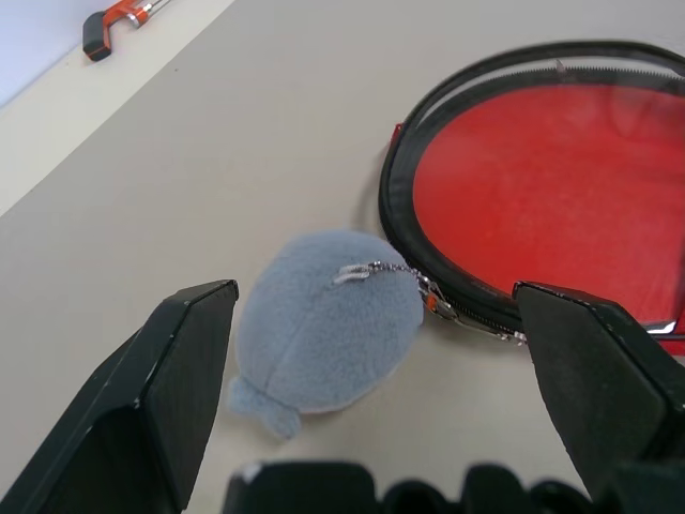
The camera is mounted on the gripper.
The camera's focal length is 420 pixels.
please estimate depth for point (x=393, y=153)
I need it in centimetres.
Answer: 24.0 centimetres.
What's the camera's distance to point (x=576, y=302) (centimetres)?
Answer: 7.8 centimetres.
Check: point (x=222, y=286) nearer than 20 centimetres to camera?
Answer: Yep.
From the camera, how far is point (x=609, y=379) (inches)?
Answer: 2.7 inches.
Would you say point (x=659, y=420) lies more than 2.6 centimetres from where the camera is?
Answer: Yep.
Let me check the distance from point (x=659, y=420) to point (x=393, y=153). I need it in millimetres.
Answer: 199 millimetres.
